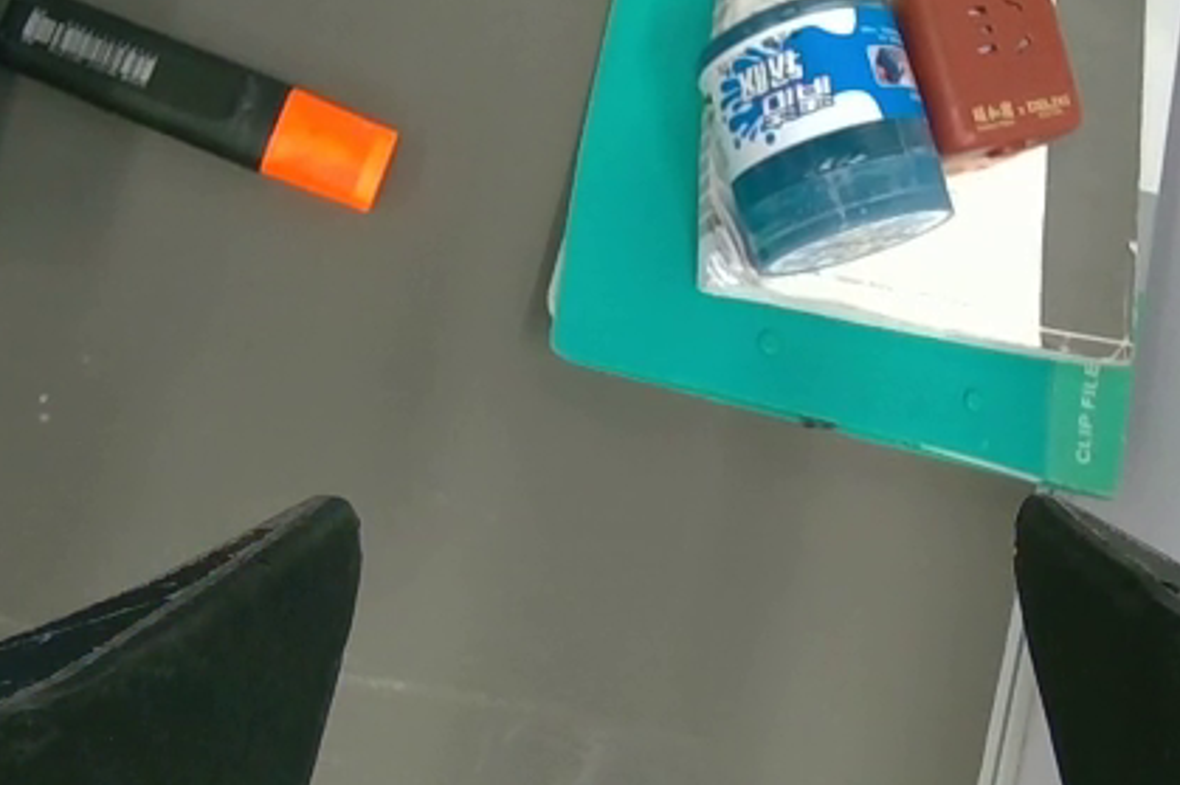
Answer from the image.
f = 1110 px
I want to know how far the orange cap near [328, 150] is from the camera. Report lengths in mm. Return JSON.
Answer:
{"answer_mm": 320}
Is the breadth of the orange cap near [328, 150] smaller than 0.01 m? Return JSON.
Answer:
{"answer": false}
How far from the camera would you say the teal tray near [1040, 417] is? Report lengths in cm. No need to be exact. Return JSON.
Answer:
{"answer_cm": 42}
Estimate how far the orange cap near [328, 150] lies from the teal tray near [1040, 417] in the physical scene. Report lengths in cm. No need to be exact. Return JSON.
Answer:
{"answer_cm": 27}
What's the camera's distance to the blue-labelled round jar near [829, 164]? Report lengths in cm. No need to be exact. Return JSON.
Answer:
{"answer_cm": 32}
